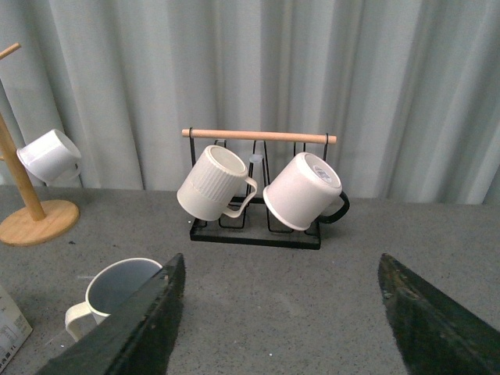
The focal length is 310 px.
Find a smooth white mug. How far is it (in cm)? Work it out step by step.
Position in the image: (301, 191)
Endpoints: (283, 223), (333, 170)
Size in the image = √((333 − 283)² + (223 − 170)²) = 73 px
Real size ≈ 11.1 cm
Distance from the camera = focal length × real size ÷ size in the image = 310 × 11.1 ÷ 73 = 47.1 cm
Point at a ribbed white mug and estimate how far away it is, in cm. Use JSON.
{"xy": [212, 183], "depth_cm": 45.7}
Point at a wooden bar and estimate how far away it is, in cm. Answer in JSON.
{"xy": [258, 135], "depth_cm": 50.5}
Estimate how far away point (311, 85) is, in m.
0.580
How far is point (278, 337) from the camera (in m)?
0.384
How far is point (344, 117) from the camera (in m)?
0.633
